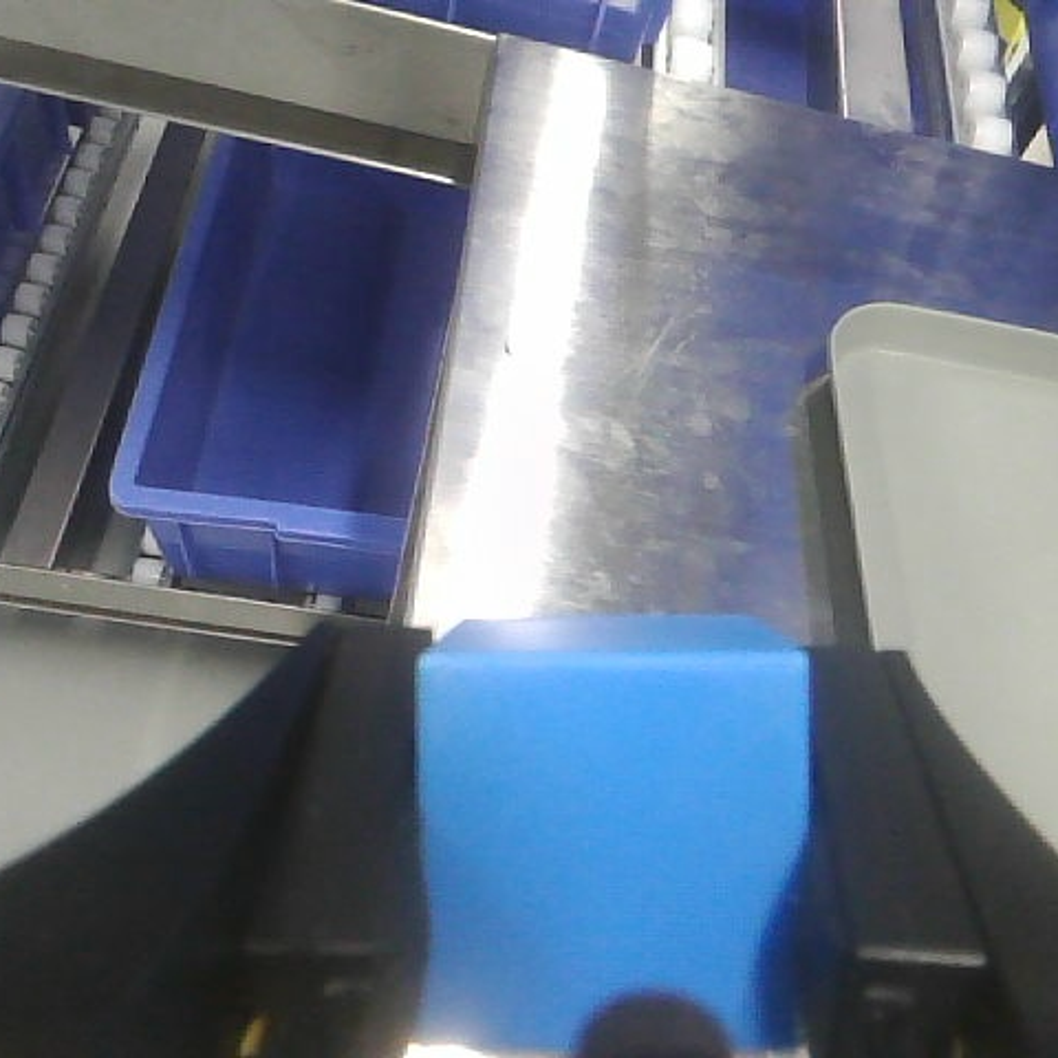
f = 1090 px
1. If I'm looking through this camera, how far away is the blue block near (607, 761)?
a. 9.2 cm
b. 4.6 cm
a
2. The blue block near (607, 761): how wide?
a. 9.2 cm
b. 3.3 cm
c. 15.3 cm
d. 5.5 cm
b
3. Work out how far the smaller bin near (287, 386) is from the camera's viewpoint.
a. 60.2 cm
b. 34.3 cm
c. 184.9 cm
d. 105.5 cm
d
